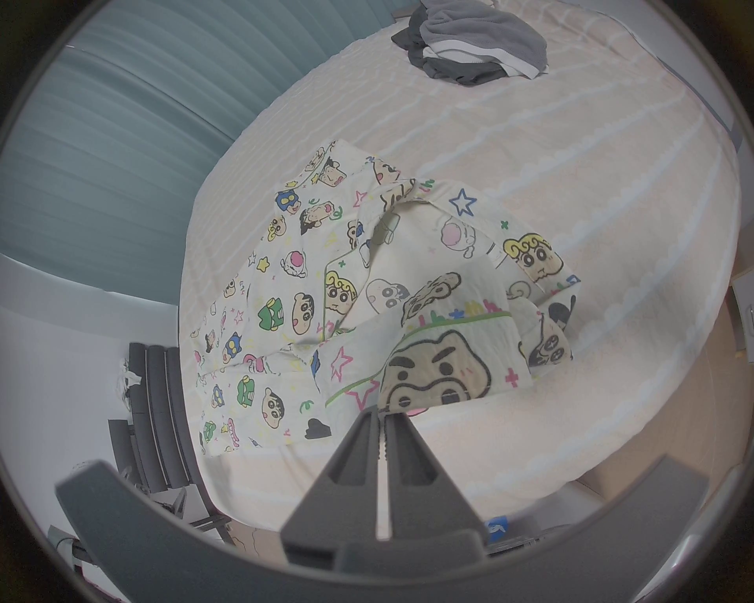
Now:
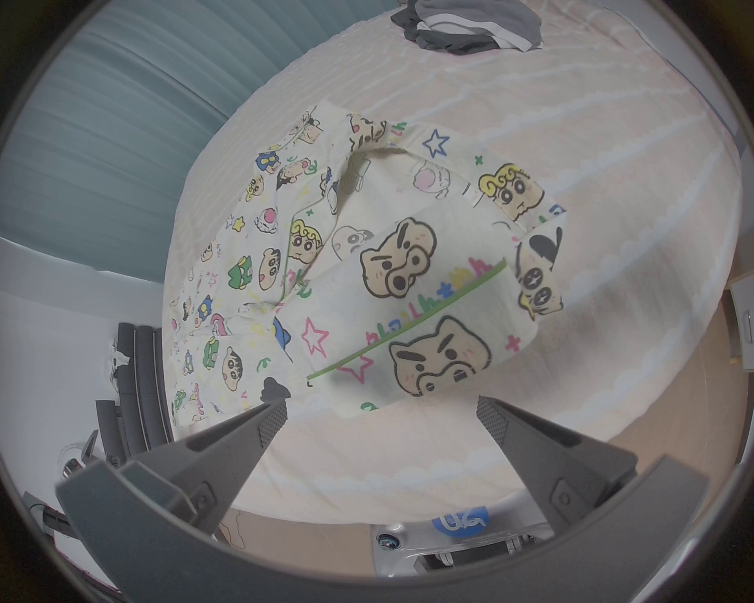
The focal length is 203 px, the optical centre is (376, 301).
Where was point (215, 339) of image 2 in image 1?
[249, 378]
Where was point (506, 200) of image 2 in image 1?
[527, 263]
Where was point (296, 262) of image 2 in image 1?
[333, 313]
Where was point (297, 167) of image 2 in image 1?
[320, 211]
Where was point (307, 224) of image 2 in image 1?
[341, 276]
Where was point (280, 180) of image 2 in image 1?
[305, 224]
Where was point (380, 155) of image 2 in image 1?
[406, 207]
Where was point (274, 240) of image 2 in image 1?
[304, 285]
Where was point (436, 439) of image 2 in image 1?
[468, 465]
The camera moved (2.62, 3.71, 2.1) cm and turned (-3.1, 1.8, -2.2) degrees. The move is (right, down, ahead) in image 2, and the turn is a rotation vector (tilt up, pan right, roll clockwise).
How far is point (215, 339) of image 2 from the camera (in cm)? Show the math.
Match in image 1: (249, 378)
Lens distortion: too large to triangulate
Depth ~ 22.8 cm
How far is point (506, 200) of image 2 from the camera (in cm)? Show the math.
Match in image 1: (527, 263)
Lens distortion: too large to triangulate
Depth ~ 11.7 cm
